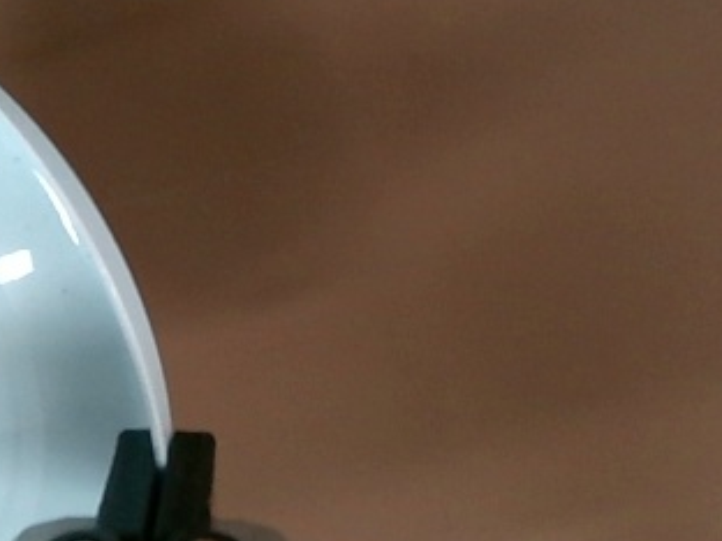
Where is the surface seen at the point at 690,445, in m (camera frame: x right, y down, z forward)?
(0.172, 0.090, 0.517)

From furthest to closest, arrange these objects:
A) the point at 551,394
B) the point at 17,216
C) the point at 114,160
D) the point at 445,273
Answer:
the point at 551,394 > the point at 445,273 > the point at 114,160 > the point at 17,216

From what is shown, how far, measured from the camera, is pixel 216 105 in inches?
16.57

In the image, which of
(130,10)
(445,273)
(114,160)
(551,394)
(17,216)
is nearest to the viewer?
(17,216)

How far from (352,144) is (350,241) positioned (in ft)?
0.169

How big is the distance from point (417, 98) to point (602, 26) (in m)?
0.088

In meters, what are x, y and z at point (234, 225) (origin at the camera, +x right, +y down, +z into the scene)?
(-0.064, -0.023, 0.449)

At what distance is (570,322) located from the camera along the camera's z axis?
481 mm

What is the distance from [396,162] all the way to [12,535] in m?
0.288

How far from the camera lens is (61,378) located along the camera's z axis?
0.174m

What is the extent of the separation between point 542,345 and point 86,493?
0.340 meters

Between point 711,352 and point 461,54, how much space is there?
0.206 meters

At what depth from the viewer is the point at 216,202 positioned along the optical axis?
44.3 cm

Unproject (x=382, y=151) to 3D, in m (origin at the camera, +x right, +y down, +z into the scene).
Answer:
(0.010, -0.058, 0.435)

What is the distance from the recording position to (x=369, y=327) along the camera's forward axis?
0.478 m

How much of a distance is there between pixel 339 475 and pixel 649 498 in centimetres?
16.9

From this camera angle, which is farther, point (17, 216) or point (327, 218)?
point (327, 218)

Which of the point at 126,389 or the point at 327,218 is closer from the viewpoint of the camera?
the point at 126,389

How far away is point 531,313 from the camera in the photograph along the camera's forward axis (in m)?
0.478

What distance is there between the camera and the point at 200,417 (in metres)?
0.500

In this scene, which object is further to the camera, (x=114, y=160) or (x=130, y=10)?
(x=114, y=160)

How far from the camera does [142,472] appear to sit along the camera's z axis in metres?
0.144

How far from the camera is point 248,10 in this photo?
0.401m
